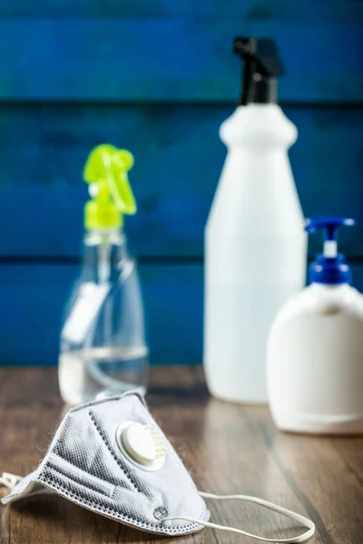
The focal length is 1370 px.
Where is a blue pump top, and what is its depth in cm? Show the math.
Location: (329, 256)
Endpoints: (327, 218), (330, 284)
Span in the image = √((330 − 327)² + (284 − 218)²) = 66 px
Real span ≈ 4.8 cm
Depth = focal length × real span / span in the image = 1370 × 4.8 / 66 = 99.6 cm
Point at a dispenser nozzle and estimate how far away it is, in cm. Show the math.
Location: (108, 187)
Endpoints: (106, 228), (110, 145)
Span in the image = √((110 − 106)² + (228 − 145)²) = 83 px
Real span ≈ 6.4 cm
Depth = focal length × real span / span in the image = 1370 × 6.4 / 83 = 105.6 cm
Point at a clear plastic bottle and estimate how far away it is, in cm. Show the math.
Location: (103, 316)
Endpoints: (97, 398), (110, 146)
Span in the image = √((110 − 97)² + (398 − 146)²) = 252 px
Real span ≈ 20.1 cm
Depth = focal length × real span / span in the image = 1370 × 20.1 / 252 = 109.3 cm
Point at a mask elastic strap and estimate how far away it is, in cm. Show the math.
Location: (259, 502)
Endpoints: (163, 519), (314, 528)
Span in the image = √((314 − 163)² + (528 − 519)²) = 151 px
Real span ≈ 9.0 cm
Depth = focal length × real span / span in the image = 1370 × 9.0 / 151 = 81.7 cm
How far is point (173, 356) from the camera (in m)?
1.298
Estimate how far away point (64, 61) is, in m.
1.248
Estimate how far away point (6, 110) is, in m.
1.261
